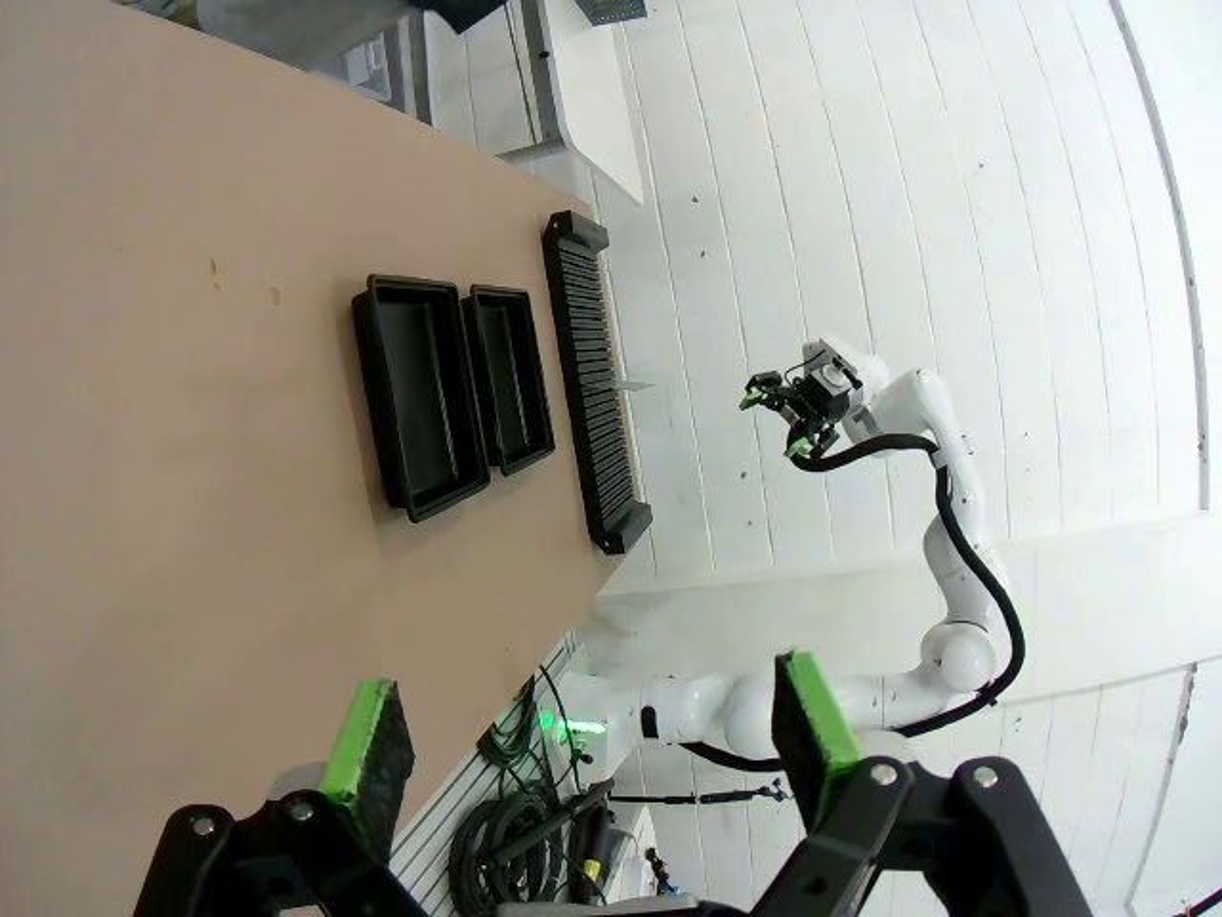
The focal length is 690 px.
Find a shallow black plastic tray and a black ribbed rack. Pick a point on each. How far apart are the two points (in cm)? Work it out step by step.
Shallow black plastic tray: pixel (409, 319), depth ~ 57.2 cm
Black ribbed rack: pixel (617, 516), depth ~ 101.2 cm
Difference in the image plane ~ 27.1 cm
Depth difference = 101.2 - 57.2 = 44.0 cm
Total distance = sqrt(difference in the image plane**2 + depth difference**2) = sqrt(27.1**2 + 44.0**2) = 51.7 cm
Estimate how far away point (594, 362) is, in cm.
99.5
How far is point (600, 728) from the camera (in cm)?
105.4
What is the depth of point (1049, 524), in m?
1.871
